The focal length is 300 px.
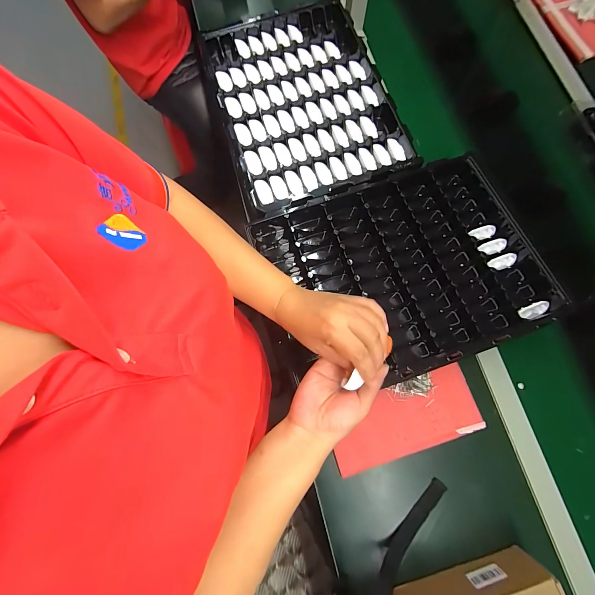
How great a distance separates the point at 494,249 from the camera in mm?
536

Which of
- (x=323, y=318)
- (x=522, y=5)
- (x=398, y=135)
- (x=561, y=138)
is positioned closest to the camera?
(x=323, y=318)

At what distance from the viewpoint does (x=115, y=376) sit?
169 mm

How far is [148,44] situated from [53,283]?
1078 mm

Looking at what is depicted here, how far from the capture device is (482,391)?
54.0 cm

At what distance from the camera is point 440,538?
48.7cm

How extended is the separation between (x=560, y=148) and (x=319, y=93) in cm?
56.5

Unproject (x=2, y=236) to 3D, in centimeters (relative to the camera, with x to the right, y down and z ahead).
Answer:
(-13.5, -2.8, 13.6)

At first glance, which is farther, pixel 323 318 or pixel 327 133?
pixel 327 133

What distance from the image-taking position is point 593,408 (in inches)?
21.19

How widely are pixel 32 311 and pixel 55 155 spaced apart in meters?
0.10

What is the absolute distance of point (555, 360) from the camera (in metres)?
0.55

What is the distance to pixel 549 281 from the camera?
478 mm

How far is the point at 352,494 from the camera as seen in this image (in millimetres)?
508

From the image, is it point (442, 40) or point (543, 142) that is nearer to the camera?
point (543, 142)

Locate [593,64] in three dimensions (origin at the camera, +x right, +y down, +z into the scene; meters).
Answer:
(0.711, -0.559, 0.716)

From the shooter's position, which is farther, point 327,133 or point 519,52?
point 519,52

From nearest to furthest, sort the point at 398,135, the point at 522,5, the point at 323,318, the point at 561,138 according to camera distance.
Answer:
the point at 323,318
the point at 398,135
the point at 561,138
the point at 522,5

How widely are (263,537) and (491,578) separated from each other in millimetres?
397

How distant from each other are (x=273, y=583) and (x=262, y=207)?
1.19 metres

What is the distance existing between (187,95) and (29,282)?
1069mm

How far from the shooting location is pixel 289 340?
0.46m

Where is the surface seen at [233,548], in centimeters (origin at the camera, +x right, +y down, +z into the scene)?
(-5.8, 22.7, 27.0)
